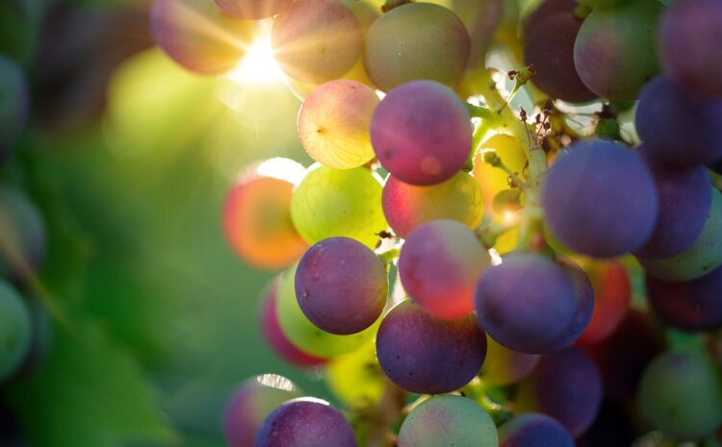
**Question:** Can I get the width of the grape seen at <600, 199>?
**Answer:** Just about 0.014 m.

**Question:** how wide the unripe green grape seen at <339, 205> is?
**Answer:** 0.013 m wide.

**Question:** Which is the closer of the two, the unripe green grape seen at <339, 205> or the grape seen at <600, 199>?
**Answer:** I'd say the grape.

